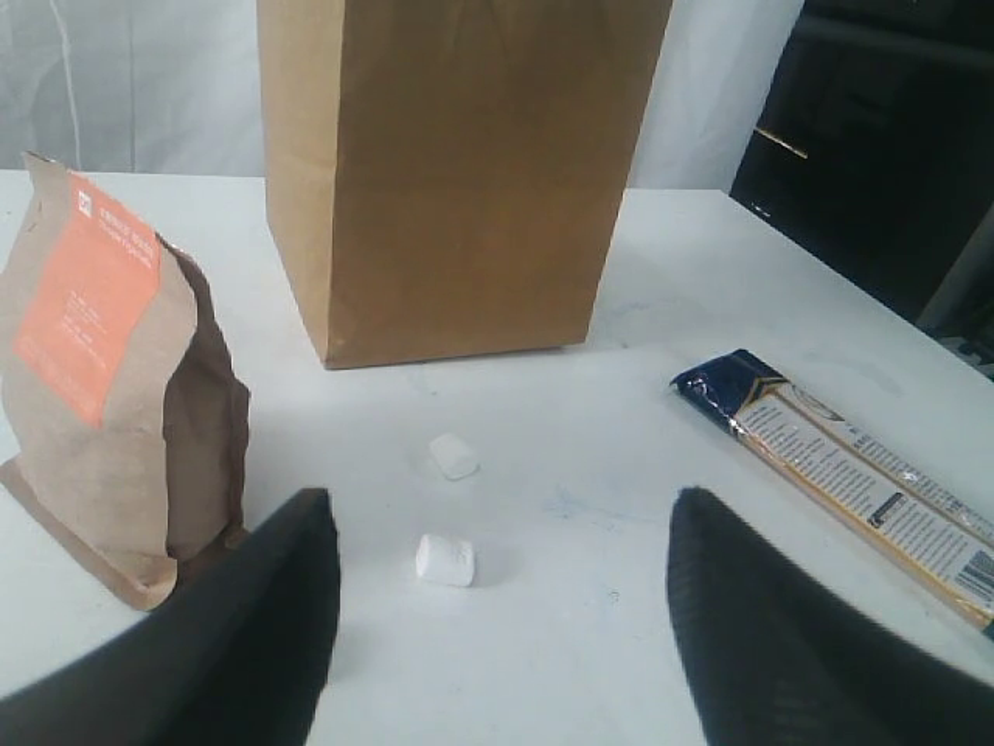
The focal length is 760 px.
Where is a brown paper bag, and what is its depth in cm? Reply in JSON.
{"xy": [458, 163], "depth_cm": 47.2}
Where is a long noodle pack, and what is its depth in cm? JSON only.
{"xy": [853, 484], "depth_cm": 51.9}
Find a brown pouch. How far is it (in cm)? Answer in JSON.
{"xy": [115, 398], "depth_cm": 29.8}
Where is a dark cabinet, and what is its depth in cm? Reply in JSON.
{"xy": [886, 140], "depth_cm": 232.7}
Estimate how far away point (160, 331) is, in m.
0.286
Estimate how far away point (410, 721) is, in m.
0.332
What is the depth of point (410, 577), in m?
0.394
